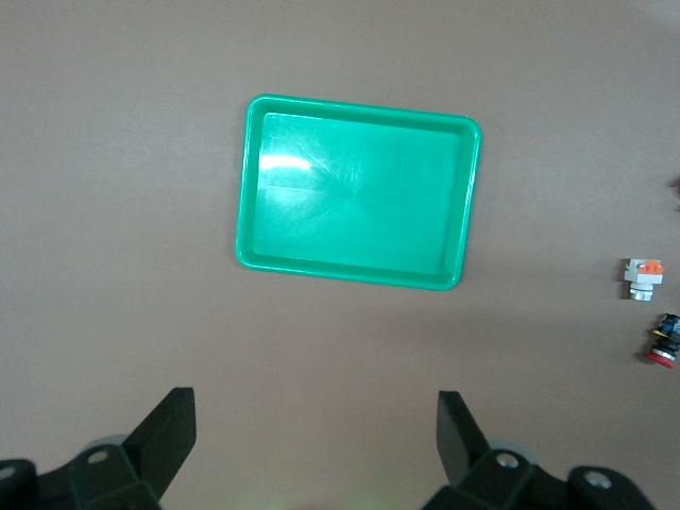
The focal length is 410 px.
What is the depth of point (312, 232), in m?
0.63
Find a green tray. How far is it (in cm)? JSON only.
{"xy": [357, 191], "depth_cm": 62.0}
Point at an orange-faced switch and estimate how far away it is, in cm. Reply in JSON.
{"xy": [644, 277], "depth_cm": 60.6}
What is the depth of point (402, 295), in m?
0.64
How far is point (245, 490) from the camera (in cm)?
69.2
